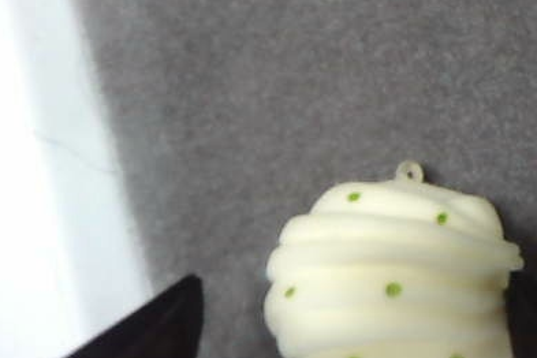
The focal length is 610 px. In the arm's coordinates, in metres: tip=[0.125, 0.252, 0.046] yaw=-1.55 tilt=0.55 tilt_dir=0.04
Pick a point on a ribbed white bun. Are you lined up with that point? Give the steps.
Ribbed white bun: at (390, 305)
Spot straight below the gripper: (357, 294)
Gap right in the image ~ 0.007 m
Gap up in the image ~ -0.001 m
Image right, in the arm's axes = (cos(yaw), sin(yaw)) = (cos(-1.55), sin(-1.55)) = (0.021, -1.000)
Image up, in the arm's axes = (-sin(yaw), cos(yaw)) = (1.000, 0.021)
Move = gap right * image right + gap up * image up = 0.007 * (0.021, -1.000) + (-0.001) * (1.000, 0.021) = (-0.001, -0.007) m
Goal = tip + move = (0.125, 0.252) + (-0.001, -0.007) = (0.124, 0.245) m
Length of the move = sqrt((-0.001)**2 + (-0.007)**2) = 0.007 m
Lined up (within 0.02 m)? 0.007 < 0.02, so yes
